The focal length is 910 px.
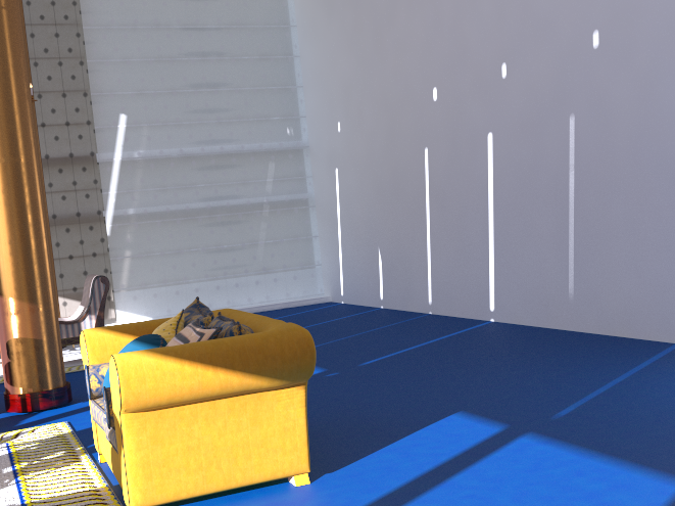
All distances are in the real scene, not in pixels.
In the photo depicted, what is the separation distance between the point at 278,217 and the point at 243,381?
35.1 feet

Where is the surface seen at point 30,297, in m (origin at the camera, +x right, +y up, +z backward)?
(-2.58, -0.38, -7.70)

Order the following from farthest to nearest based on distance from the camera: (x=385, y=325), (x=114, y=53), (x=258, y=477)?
(x=114, y=53) → (x=385, y=325) → (x=258, y=477)

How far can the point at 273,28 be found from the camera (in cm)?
1502

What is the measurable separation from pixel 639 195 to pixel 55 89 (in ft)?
30.6

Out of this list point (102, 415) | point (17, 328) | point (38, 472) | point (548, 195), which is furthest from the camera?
point (548, 195)

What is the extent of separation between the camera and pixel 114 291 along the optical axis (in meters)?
14.0

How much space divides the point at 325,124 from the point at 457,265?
4413mm

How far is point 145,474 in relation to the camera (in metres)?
4.42

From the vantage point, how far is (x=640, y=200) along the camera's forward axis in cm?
796

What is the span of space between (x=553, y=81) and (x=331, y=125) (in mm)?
5812

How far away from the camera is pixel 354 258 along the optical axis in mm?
13997

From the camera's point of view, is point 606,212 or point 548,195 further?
point 548,195

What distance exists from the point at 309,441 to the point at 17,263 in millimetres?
3372

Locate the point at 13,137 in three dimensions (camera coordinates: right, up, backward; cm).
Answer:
(-269, 96, -766)

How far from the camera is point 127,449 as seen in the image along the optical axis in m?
4.39

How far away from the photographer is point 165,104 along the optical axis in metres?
14.3

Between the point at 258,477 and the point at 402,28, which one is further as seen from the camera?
the point at 402,28

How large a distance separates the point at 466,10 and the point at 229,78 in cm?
548

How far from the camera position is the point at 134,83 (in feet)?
46.4

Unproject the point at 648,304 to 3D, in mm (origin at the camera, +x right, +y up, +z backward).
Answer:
(2784, -456, -7994)

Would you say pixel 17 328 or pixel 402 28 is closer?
pixel 17 328

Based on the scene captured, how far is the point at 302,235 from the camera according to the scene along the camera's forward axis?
15205mm
